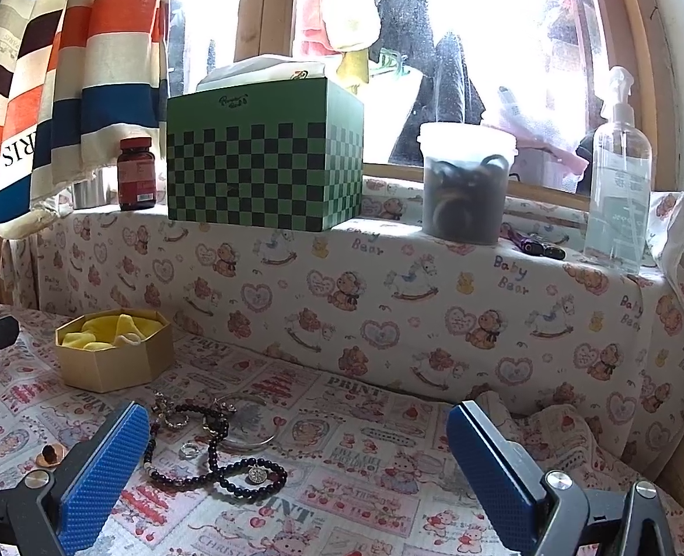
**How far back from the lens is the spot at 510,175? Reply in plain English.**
The z-distance from the camera to the spot at 510,175 is 443 mm.

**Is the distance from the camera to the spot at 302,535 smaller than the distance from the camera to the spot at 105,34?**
yes

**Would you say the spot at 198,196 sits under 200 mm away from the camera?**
no

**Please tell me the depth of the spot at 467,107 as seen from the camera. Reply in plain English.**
The spot at 467,107 is at a depth of 648 mm.

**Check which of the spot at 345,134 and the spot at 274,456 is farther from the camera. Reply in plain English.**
Of the spot at 345,134 and the spot at 274,456, the one with the larger depth is the spot at 345,134.

